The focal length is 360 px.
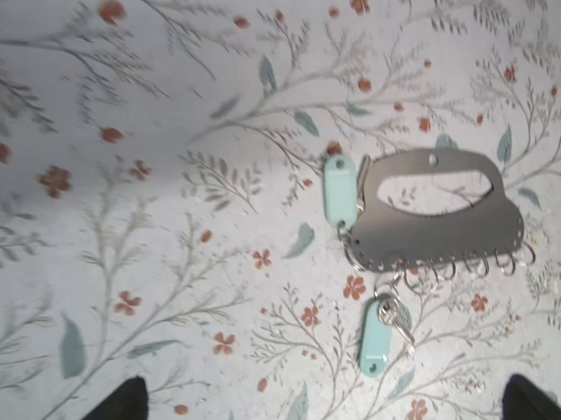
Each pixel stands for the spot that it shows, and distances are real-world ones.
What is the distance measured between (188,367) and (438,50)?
0.284 meters

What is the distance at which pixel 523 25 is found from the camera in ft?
0.946

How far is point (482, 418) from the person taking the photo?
26.6cm

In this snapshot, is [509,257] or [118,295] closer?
[118,295]

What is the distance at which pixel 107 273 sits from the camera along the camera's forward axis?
233mm

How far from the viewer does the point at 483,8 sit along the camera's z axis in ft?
0.928

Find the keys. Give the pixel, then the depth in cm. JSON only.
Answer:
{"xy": [338, 196], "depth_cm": 25.5}

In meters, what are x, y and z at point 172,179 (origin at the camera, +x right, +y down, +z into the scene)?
(-0.067, -0.019, 0.241)

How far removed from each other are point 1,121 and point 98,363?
143 millimetres

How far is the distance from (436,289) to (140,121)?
9.25 inches

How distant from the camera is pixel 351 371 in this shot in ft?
0.829

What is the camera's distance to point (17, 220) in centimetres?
22.8

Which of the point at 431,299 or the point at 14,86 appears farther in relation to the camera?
the point at 431,299

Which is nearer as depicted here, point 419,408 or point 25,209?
point 25,209

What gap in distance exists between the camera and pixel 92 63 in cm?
23.7

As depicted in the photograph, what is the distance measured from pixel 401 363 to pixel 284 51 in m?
0.227

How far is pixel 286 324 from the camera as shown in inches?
9.75

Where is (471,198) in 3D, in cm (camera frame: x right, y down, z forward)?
(15.4, -0.9, 27.3)
